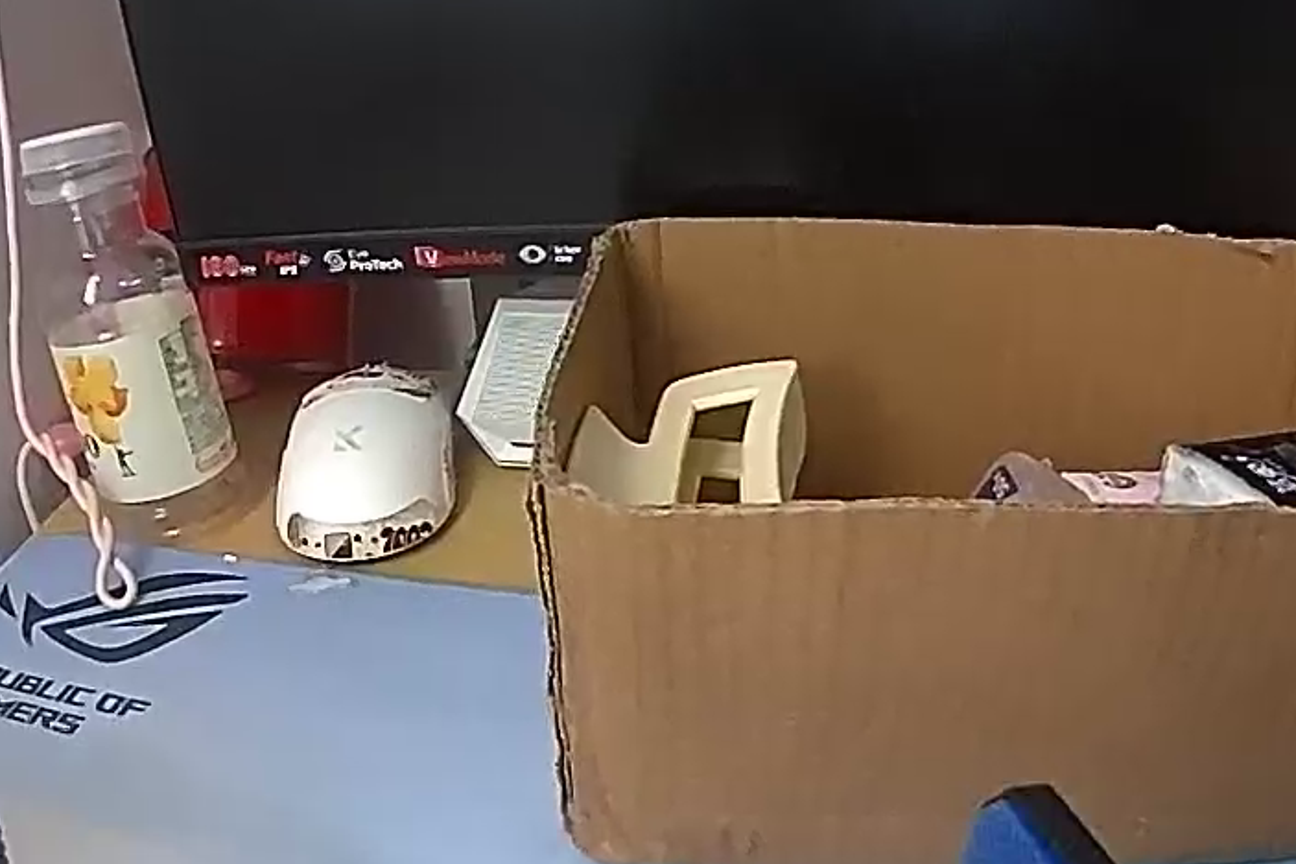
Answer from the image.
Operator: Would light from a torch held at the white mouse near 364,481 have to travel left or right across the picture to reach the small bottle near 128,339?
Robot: left
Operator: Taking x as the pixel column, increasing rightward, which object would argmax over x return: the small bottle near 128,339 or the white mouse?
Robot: the white mouse
